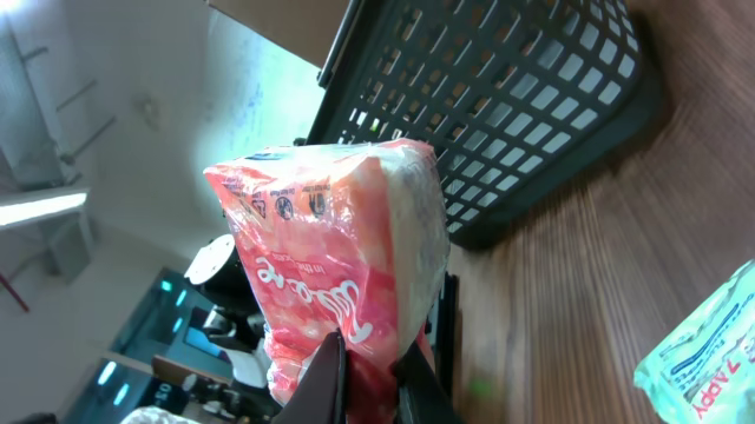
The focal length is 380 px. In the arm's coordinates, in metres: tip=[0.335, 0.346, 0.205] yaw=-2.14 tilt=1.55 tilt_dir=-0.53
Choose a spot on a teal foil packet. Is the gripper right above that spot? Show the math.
Teal foil packet: pixel (696, 372)
Going straight down, the gripper lands at: (373, 350)
Gap right in the picture ~ 0.006 m
Gap up in the picture ~ 0.062 m, after correcting for the viewing angle (in raw pixels, the point is below the landing spot)
Picture right, in the arm's axes = (cos(yaw), sin(yaw)) = (cos(-2.14), sin(-2.14)) = (-0.539, -0.842)
Picture up, in the arm's axes = (-sin(yaw), cos(yaw)) = (0.842, -0.539)
Move = gap right * picture right + gap up * picture up = 0.006 * (-0.539, -0.842) + 0.062 * (0.842, -0.539) = (0.049, -0.038) m
New position = tip + move = (0.335, 0.346) + (0.049, -0.038) = (0.384, 0.308) m
Distance to move = sqrt(0.049**2 + (-0.038)**2) = 0.062 m
Lined up (within 0.02 m)? 0.062 >= 0.02, so no
